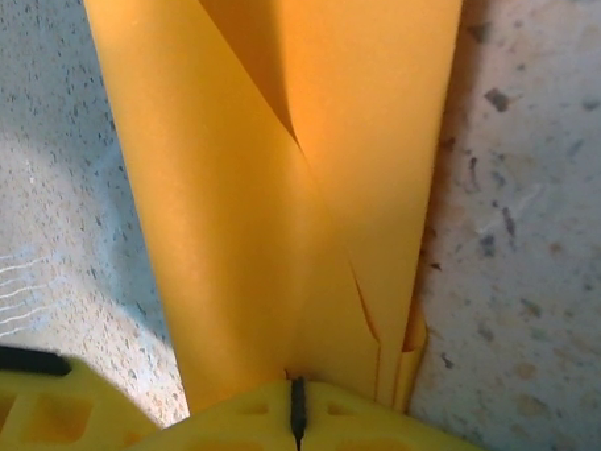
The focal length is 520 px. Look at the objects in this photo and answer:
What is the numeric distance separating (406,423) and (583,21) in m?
0.055

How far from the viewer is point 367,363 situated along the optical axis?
3.06 inches

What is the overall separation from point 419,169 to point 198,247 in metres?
0.045

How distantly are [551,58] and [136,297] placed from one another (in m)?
0.135

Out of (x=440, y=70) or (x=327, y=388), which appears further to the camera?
(x=327, y=388)

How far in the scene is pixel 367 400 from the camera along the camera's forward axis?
0.081 metres

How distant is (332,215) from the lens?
2.91 inches

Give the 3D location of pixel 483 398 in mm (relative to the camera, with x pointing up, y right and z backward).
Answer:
(-22, 23, -66)

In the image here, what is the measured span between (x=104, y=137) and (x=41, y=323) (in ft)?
0.598

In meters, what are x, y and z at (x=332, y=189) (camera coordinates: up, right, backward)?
(0.005, 0.005, -0.073)

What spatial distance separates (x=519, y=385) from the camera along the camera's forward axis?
0.202 ft

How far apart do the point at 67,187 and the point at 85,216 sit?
16 mm

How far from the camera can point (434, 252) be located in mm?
67

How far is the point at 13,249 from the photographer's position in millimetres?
295

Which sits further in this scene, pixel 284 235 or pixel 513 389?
pixel 284 235

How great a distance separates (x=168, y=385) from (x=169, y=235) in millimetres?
76

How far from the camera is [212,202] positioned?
0.087m

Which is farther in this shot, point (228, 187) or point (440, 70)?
point (228, 187)

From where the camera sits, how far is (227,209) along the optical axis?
0.283 ft

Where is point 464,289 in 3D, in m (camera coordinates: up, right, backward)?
(-0.008, 0.020, -0.064)

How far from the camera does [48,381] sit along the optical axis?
3.85 inches
